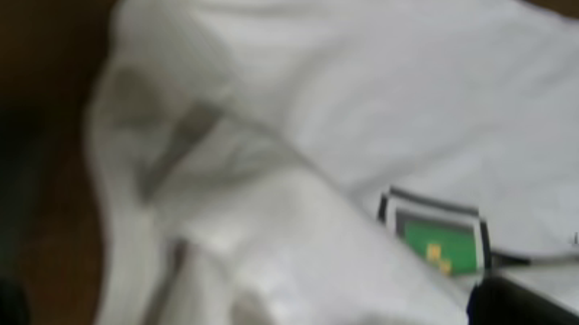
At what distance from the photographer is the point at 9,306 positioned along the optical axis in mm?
86

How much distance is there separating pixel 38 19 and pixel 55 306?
0.154 m

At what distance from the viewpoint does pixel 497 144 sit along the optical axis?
13.79 inches

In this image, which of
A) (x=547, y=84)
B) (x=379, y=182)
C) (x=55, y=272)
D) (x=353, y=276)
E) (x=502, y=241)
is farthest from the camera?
(x=547, y=84)

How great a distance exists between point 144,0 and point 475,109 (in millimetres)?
242

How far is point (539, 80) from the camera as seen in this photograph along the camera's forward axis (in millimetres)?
385

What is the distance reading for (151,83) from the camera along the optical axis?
263 millimetres

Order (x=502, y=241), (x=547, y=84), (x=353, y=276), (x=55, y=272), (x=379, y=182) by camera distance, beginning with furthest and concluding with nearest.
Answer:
1. (x=547, y=84)
2. (x=502, y=241)
3. (x=379, y=182)
4. (x=353, y=276)
5. (x=55, y=272)

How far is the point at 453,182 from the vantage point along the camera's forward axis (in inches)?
12.84

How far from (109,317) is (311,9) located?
8.94 inches

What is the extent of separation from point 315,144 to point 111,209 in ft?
0.414

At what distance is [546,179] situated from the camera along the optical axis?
359 millimetres

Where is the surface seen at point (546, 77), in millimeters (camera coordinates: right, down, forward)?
(205, -69, 390)

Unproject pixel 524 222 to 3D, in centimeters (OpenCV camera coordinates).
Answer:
(16.1, 4.1, 34.0)

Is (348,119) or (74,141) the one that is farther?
(348,119)

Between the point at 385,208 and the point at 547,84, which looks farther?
the point at 547,84

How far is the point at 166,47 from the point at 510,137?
0.253m

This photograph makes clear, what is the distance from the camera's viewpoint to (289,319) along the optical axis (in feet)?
0.850

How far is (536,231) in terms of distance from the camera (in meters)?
0.342

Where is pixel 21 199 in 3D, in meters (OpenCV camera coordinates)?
(-0.127, 0.018, 0.214)

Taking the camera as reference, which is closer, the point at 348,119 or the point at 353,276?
the point at 353,276

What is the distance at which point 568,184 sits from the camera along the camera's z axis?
1.199 feet

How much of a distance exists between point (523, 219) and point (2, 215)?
321 millimetres
